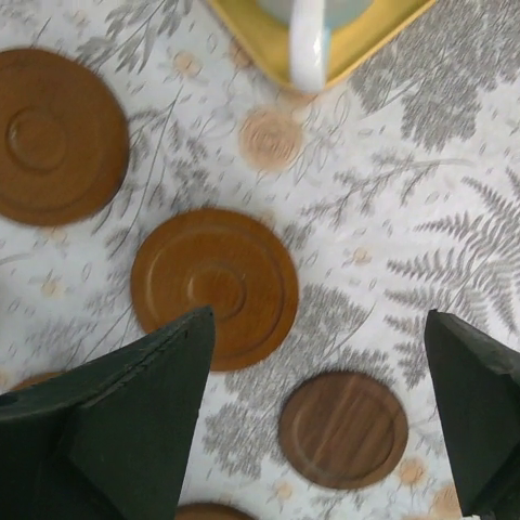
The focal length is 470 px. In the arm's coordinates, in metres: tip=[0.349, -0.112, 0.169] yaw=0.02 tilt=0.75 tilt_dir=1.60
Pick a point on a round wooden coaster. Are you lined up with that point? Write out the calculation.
Round wooden coaster: at (37, 118)
Where the gripper would land if it went straight down: (324, 263)
Error right in the picture ≈ -0.178 m
Error up in the picture ≈ 0.092 m
Picture right, in the arm's axes = (cos(yaw), sin(yaw)) = (cos(0.02), sin(0.02)) = (1.000, 0.020)
Picture up, in the arm's axes = (-sin(yaw), cos(yaw)) = (-0.020, 1.000)
Move = error right · picture right + error up · picture up = -0.178 · (1.000, 0.020) + 0.092 · (-0.020, 1.000) = (-0.180, 0.088) m
Goal = tip + move = (0.349, -0.112) + (-0.180, 0.088) = (0.169, -0.024) m
Length of the move = √((-0.180)² + 0.088²) = 0.200 m
Lined up (within 0.02 m)? 0.200 ≥ 0.02, so no
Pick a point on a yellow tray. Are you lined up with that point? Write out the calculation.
Yellow tray: at (260, 35)
Where the gripper would land if it went straight down: (324, 263)
Error right in the picture ≈ -0.039 m
Error up in the picture ≈ 0.141 m
Picture right, in the arm's axes = (cos(yaw), sin(yaw)) = (cos(0.02), sin(0.02)) = (1.000, 0.020)
Picture up, in the arm's axes = (-sin(yaw), cos(yaw)) = (-0.020, 1.000)
Move = error right · picture right + error up · picture up = -0.039 · (1.000, 0.020) + 0.141 · (-0.020, 1.000) = (-0.042, 0.140) m
Goal = tip + move = (0.349, -0.112) + (-0.042, 0.140) = (0.307, 0.028) m
Length of the move = √((-0.042)² + 0.140²) = 0.146 m
Lined up (within 0.02 m)? 0.146 ≥ 0.02, so no
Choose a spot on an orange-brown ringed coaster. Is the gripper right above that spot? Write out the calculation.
Orange-brown ringed coaster: at (212, 260)
Where the gripper would land if it went straight down: (324, 263)
Error right in the picture ≈ -0.071 m
Error up in the picture ≈ 0.003 m
Picture right, in the arm's axes = (cos(yaw), sin(yaw)) = (cos(0.02), sin(0.02)) = (1.000, 0.020)
Picture up, in the arm's axes = (-sin(yaw), cos(yaw)) = (-0.020, 1.000)
Move = error right · picture right + error up · picture up = -0.071 · (1.000, 0.020) + 0.003 · (-0.020, 1.000) = (-0.071, 0.002) m
Goal = tip + move = (0.349, -0.112) + (-0.071, 0.002) = (0.278, -0.110) m
Length of the move = √((-0.071)² + 0.002²) = 0.071 m
Lined up (within 0.02 m)? 0.071 ≥ 0.02, so no
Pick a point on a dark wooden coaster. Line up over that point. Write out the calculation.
Dark wooden coaster: at (343, 427)
Where the gripper would land if it went straight down: (324, 263)
Error right in the picture ≈ 0.014 m
Error up in the picture ≈ -0.113 m
Picture right, in the arm's axes = (cos(yaw), sin(yaw)) = (cos(0.02), sin(0.02)) = (1.000, 0.020)
Picture up, in the arm's axes = (-sin(yaw), cos(yaw)) = (-0.020, 1.000)
Move = error right · picture right + error up · picture up = 0.014 · (1.000, 0.020) + (-0.113) · (-0.020, 1.000) = (0.016, -0.113) m
Goal = tip + move = (0.349, -0.112) + (0.016, -0.113) = (0.365, -0.225) m
Length of the move = √(0.016² + (-0.113)²) = 0.114 m
Lined up to begin with (within 0.02 m)? 0.114 ≥ 0.02, so no
